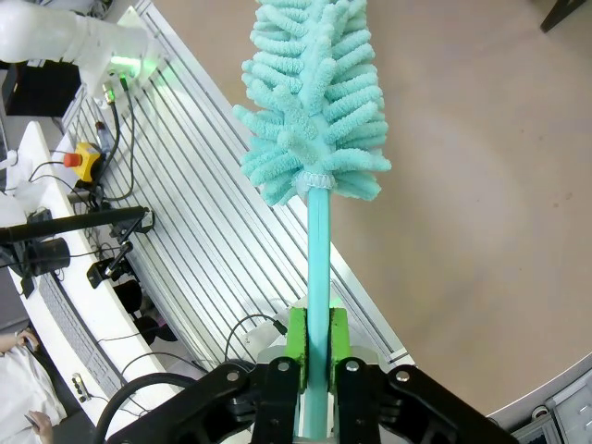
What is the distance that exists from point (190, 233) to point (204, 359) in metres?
0.302

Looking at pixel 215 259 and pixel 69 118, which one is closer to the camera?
pixel 215 259

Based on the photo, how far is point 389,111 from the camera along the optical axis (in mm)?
370

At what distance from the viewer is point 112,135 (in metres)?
0.722

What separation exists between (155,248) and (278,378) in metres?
0.701

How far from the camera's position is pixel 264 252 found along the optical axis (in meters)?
0.619

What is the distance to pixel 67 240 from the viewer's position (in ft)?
2.316

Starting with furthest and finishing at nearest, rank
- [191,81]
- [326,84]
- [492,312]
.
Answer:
1. [191,81]
2. [492,312]
3. [326,84]

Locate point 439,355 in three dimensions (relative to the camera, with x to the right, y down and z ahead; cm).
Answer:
(19.1, 16.7, 39.1)

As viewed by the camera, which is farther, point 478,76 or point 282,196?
point 478,76

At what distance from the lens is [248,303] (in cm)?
65.2

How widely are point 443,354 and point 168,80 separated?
28.58 inches

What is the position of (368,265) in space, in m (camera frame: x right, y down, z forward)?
(0.092, 0.046, 0.410)

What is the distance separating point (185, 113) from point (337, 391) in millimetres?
665

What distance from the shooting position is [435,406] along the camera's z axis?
3.19 inches

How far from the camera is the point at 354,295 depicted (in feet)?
1.852

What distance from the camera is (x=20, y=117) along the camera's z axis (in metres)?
2.150

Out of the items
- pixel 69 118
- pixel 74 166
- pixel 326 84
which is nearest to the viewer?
pixel 326 84

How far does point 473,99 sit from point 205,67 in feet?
1.220

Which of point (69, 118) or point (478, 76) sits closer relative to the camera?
point (478, 76)

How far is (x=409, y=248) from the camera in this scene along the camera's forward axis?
388mm

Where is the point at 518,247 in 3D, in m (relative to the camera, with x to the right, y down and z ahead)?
(0.267, 0.022, 0.336)

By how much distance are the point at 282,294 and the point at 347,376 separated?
52.8 cm
